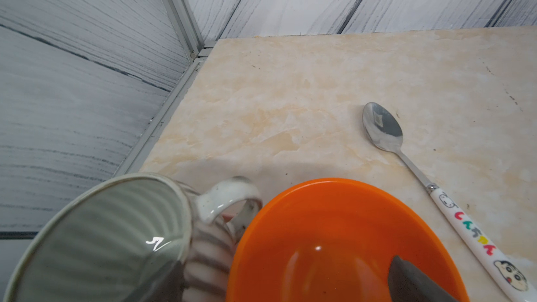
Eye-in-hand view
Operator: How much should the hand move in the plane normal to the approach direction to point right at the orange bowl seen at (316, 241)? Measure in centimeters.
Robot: 2.5 to the right, 4.0 down
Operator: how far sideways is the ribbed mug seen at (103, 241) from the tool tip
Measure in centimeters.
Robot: 10.3 to the left
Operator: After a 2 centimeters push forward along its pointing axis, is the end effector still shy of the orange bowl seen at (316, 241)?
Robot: yep
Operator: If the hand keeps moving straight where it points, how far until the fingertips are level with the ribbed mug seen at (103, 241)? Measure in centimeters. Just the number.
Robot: 2.6
